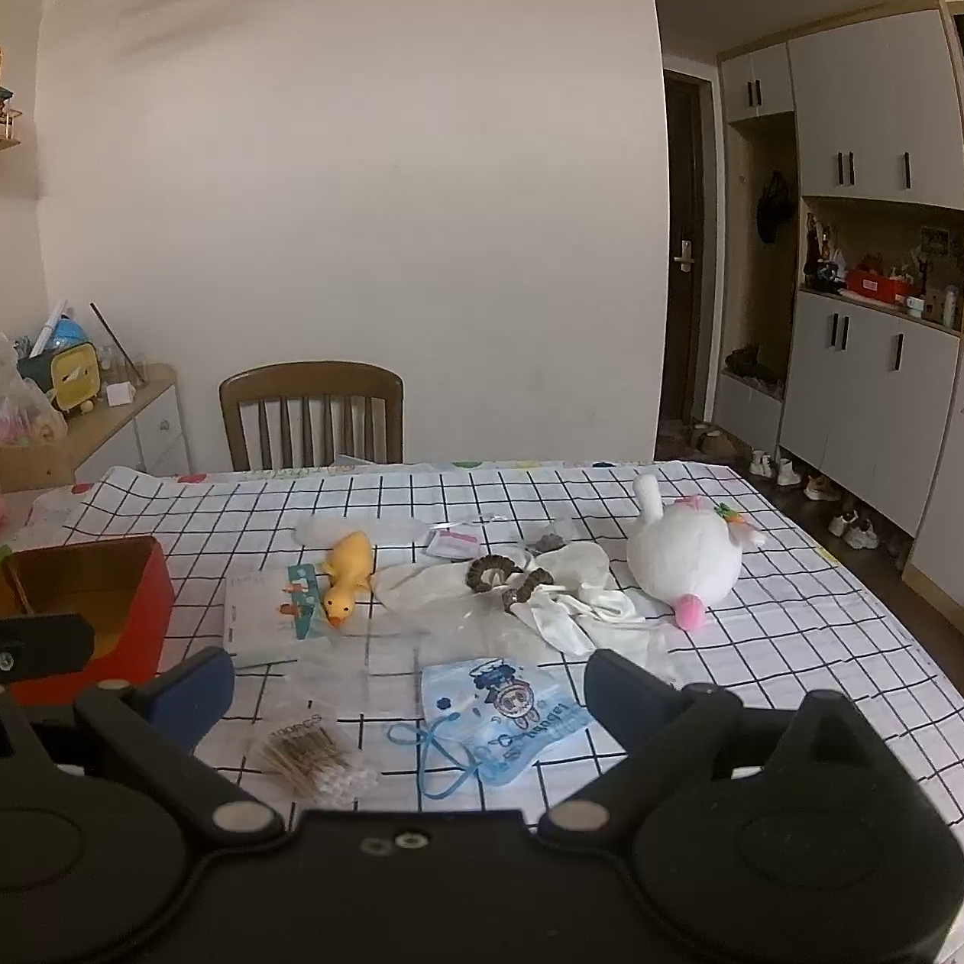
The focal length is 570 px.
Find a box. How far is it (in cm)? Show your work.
Position in the image: (274, 619)
Endpoints: (225, 622), (319, 608)
Apparent size = √((319 - 225)² + (622 - 608)²) = 95 px
Physical size ≈ 7.9 cm
Distance from the camera = focal length · physical size / apparent size = 570 · 7.9 / 95 = 47.4 cm
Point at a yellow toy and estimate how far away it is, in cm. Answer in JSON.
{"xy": [350, 560], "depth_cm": 51.6}
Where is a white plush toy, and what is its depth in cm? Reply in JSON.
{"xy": [686, 549], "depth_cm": 44.0}
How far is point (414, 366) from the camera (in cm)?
138.1
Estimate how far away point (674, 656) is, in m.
0.416
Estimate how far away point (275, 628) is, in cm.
44.0
